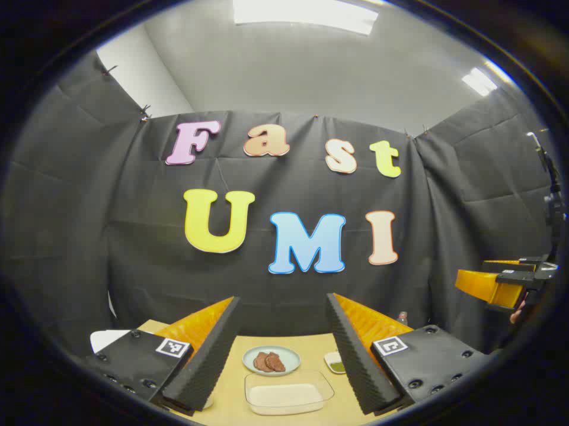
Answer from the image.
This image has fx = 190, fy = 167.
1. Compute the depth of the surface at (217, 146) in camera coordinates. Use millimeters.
931 millimeters
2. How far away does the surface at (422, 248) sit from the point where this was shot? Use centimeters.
67.6 centimeters
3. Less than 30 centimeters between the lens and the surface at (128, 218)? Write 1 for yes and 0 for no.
0
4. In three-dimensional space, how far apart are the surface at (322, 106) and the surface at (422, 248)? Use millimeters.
2234 millimeters
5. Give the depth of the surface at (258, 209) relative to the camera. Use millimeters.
874 millimeters
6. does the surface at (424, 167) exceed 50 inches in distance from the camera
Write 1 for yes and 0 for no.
0
